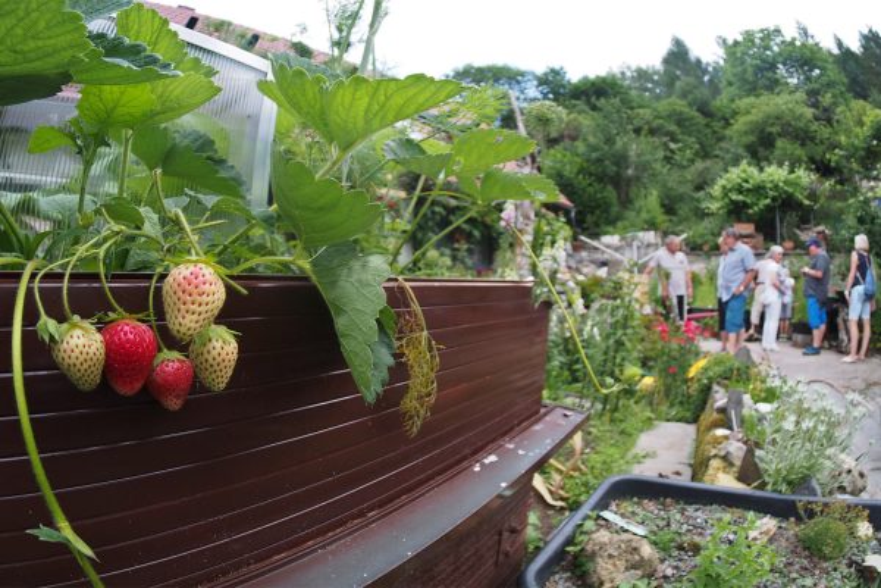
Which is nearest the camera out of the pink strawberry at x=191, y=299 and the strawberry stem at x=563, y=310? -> That would be the pink strawberry.
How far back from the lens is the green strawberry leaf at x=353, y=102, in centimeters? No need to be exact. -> I'd estimate 49 centimeters.
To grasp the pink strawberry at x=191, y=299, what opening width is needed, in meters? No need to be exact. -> 0.03 meters wide.
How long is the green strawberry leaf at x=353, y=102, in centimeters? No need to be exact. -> Roughly 9 centimeters.
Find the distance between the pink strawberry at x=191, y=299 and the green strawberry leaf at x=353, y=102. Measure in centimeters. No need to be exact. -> Looks like 11 centimeters.
